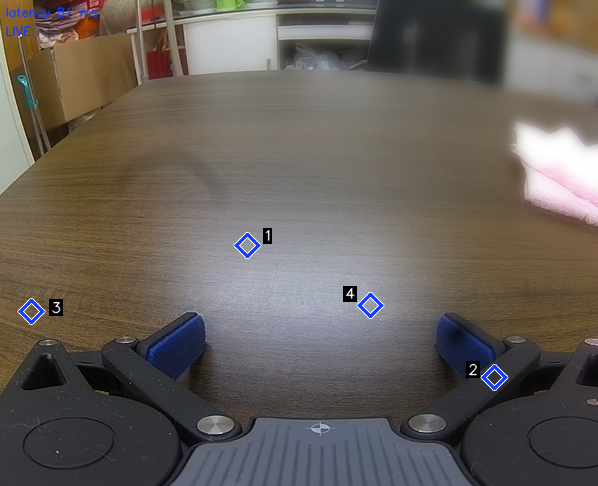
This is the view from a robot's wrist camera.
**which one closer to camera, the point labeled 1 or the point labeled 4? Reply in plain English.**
the point labeled 4

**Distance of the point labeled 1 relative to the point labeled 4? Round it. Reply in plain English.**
That's roughly 8 centimeters.

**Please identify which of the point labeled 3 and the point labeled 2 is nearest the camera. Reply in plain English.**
That's the point labeled 2.

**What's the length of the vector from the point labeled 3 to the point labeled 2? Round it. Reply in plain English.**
~22 centimeters

